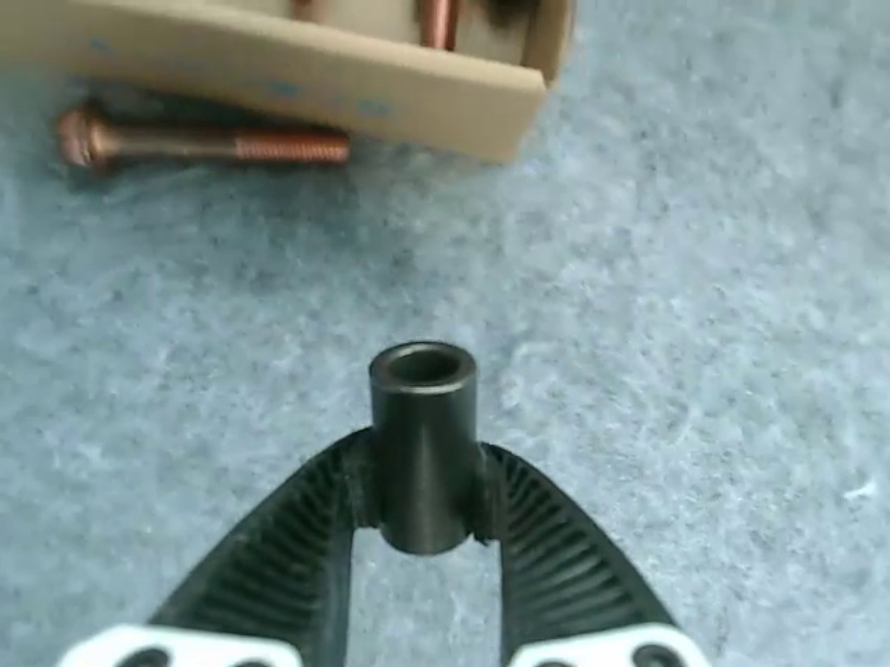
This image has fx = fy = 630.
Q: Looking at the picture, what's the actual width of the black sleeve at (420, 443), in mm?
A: 19mm.
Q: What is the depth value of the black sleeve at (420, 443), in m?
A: 0.105m.
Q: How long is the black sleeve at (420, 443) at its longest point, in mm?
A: 38mm.
